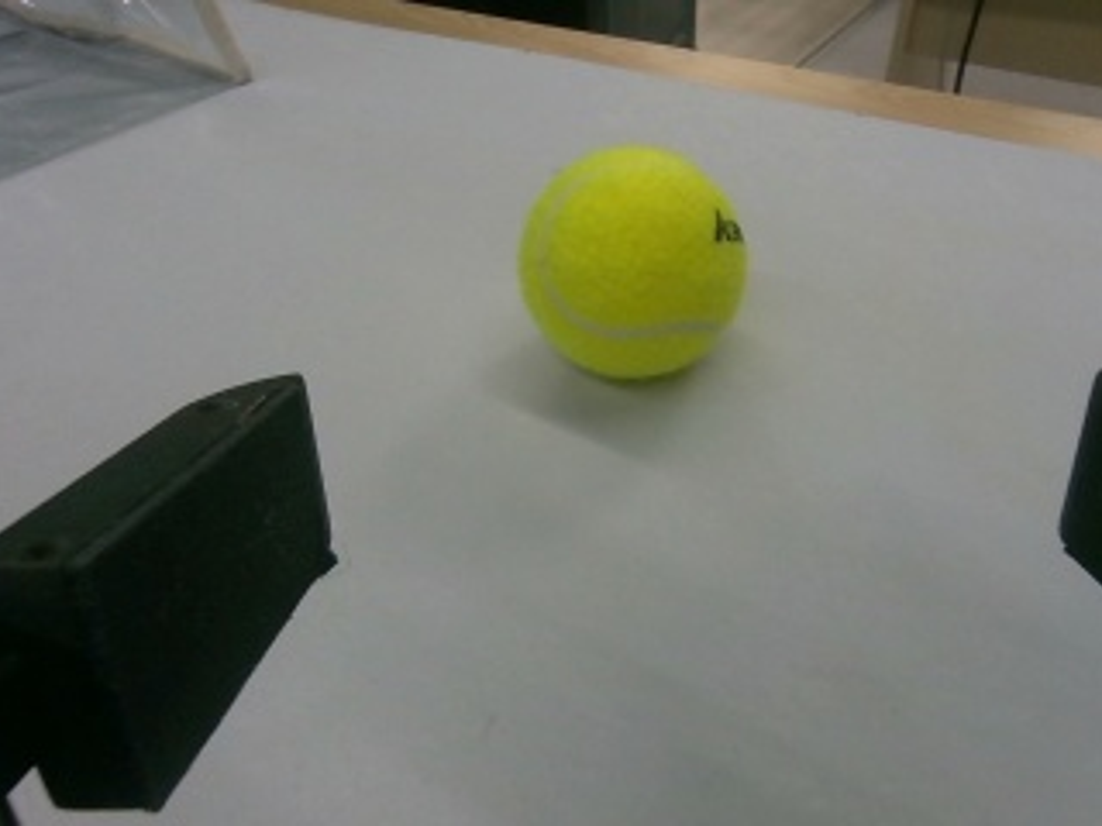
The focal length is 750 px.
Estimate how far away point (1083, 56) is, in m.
1.859
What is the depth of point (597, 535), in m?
0.192
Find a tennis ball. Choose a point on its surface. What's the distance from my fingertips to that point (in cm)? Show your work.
Where the fingertips would meet: at (698, 456), depth ≈ 11.2 cm
Tennis ball: at (631, 249), depth ≈ 19.1 cm
Forward = object depth - fingertip depth = 19.1 - 11.2 = 7.9 cm
Right of the fingertips ≈ -1.1 cm
Down from the fingertips ≈ -4.8 cm
Distance = √(forward² + right² + down²) = √(7.9² + (-1.1)² + (-4.8)²) = 9.3 cm
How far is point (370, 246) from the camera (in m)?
0.294
